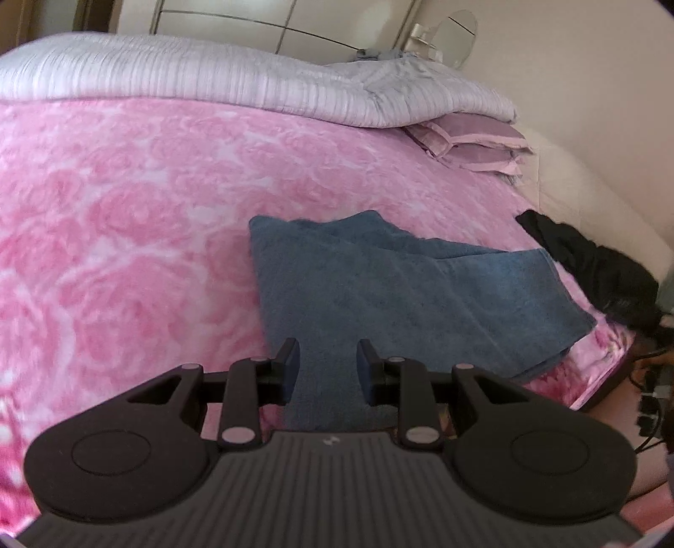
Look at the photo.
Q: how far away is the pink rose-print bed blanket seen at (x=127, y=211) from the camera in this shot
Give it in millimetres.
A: 290 millimetres
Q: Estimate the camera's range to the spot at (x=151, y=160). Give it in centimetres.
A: 38.4 centimetres
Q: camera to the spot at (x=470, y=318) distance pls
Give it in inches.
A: 12.5 inches
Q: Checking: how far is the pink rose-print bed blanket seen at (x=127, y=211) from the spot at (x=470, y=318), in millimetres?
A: 391 millimetres
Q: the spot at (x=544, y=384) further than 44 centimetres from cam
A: No
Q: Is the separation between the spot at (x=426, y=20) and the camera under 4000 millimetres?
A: Yes
